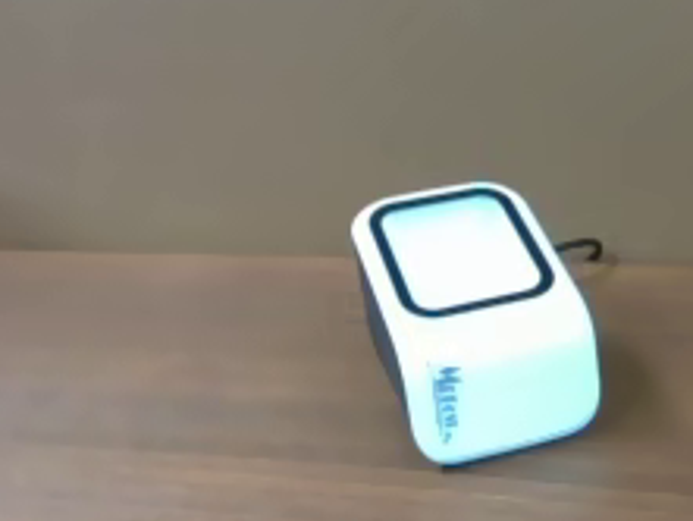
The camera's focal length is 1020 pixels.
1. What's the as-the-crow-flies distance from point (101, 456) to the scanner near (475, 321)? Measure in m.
0.19 m
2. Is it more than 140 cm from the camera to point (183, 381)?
no
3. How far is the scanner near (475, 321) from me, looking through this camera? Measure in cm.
44 cm
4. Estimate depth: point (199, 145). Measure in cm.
70 cm
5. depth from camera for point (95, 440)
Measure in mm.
518 mm
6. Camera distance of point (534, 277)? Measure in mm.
462 mm
